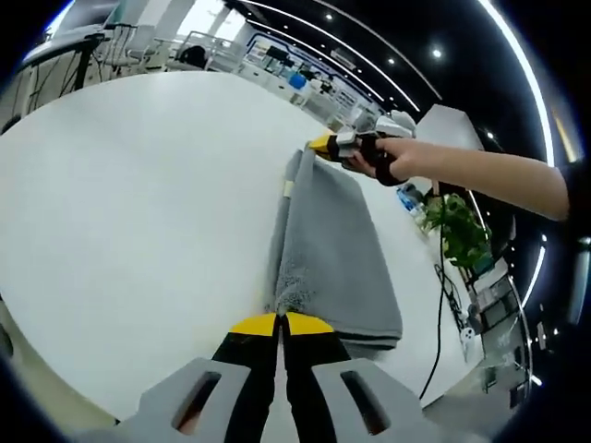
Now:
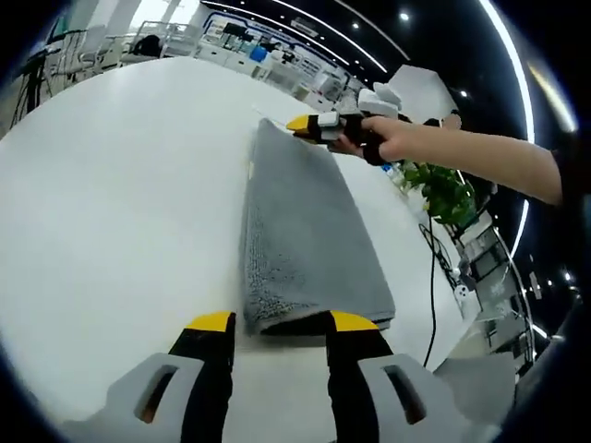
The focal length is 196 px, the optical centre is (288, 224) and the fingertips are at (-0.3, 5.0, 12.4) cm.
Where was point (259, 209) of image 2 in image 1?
[293, 220]
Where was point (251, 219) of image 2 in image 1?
[284, 231]
